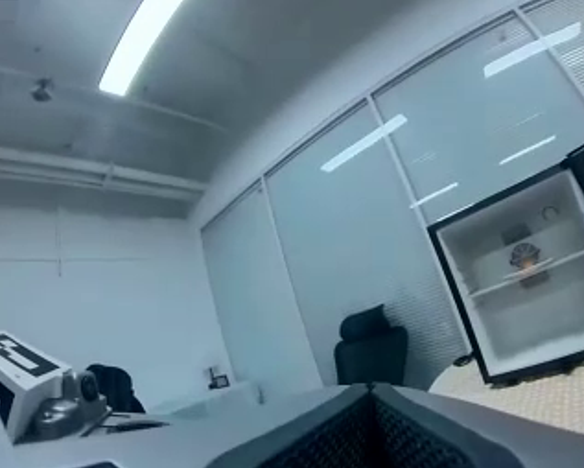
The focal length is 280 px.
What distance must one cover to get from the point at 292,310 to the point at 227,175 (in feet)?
4.871

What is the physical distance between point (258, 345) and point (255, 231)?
98.1 centimetres

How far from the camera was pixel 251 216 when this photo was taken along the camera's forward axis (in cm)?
250.5

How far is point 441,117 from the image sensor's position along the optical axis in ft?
4.558

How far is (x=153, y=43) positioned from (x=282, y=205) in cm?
142.8

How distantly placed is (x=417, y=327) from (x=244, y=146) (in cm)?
215.9

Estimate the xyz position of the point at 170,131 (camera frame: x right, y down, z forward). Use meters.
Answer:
(-1.319, -1.074, 2.943)

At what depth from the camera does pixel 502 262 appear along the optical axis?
698 mm

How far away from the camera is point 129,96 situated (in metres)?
2.015

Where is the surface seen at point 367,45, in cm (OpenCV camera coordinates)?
(47.5, -138.4, 177.9)

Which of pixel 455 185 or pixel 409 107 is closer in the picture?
pixel 455 185

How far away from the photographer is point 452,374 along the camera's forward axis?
0.788 m

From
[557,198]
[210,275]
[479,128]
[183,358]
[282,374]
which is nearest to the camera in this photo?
[557,198]

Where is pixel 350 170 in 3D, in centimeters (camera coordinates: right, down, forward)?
(37.7, -42.6, 180.3)

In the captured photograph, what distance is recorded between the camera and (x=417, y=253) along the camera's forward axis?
4.724 feet

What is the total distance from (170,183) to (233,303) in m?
1.318

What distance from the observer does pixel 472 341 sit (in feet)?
1.920

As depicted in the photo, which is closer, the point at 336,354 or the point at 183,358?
the point at 336,354

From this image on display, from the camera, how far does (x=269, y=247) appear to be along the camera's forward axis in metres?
2.304

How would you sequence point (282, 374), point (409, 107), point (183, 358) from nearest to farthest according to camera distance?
point (409, 107)
point (282, 374)
point (183, 358)

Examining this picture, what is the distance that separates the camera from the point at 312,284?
1968 mm

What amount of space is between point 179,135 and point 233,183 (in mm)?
950

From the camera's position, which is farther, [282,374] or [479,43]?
[282,374]
